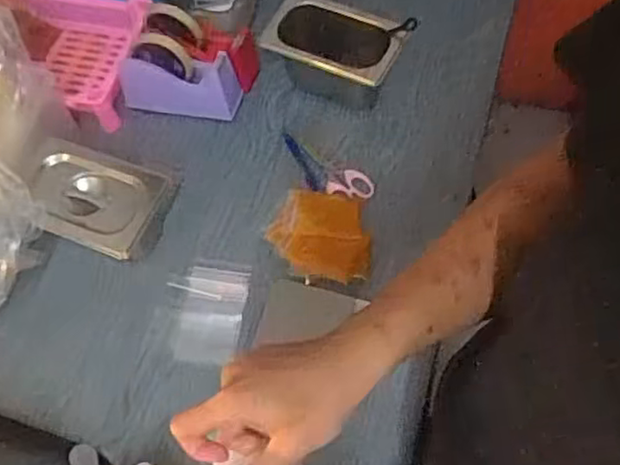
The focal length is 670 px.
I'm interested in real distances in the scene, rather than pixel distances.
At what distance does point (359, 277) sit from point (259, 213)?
156 millimetres

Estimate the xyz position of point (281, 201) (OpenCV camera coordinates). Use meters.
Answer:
(-0.037, -0.040, 0.861)

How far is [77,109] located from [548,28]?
85.2 centimetres

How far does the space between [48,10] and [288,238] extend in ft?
1.784

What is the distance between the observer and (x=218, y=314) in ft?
2.651

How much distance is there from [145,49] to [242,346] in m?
0.412

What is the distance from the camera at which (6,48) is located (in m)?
0.815

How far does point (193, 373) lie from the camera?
2.562ft

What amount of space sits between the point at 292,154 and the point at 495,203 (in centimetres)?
44.5

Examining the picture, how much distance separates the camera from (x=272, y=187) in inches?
34.43

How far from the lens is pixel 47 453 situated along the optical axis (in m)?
0.753

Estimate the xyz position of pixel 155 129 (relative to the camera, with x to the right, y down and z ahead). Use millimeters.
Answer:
(-216, -144, 935)

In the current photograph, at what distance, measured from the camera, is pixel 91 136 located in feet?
2.988

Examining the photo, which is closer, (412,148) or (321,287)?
(321,287)

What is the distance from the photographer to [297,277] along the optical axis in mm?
811

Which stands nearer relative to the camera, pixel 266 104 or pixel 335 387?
pixel 335 387

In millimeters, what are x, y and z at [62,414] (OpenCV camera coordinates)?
(-281, 207, 763)

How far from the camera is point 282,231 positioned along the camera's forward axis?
0.824 metres

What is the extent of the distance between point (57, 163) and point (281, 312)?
32.4 cm

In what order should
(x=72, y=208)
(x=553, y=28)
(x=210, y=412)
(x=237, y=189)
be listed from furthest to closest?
1. (x=553, y=28)
2. (x=237, y=189)
3. (x=72, y=208)
4. (x=210, y=412)

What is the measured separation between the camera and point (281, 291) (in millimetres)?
802

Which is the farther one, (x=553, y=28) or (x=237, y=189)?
(x=553, y=28)

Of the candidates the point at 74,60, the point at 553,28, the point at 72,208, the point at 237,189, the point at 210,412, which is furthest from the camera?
the point at 553,28
